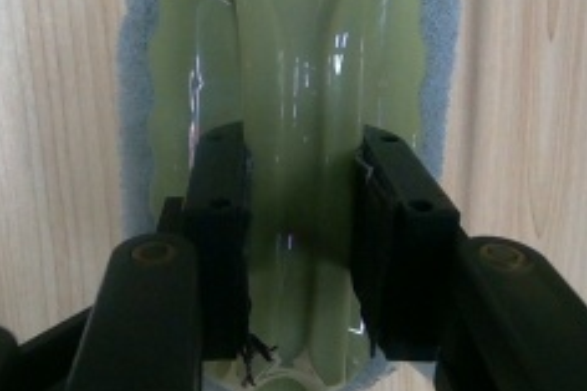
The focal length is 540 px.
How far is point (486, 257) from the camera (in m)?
0.070
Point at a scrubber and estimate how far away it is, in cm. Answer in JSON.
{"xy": [289, 31], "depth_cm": 9.2}
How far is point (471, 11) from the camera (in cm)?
23.2
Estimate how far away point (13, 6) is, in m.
0.171
